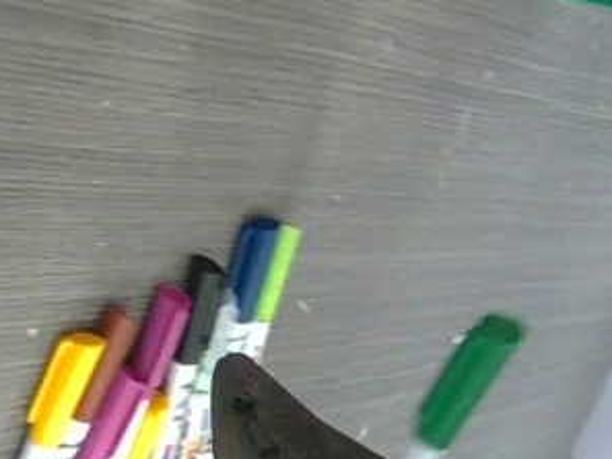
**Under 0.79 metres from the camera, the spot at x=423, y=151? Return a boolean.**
true

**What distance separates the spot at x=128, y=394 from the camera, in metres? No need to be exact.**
0.31 metres

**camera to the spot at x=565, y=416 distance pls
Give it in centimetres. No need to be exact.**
73 centimetres

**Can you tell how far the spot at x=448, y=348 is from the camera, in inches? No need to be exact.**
21 inches

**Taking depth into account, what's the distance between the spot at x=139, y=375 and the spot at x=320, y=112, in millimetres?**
121 millimetres

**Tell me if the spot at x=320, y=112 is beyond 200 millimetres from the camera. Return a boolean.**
true

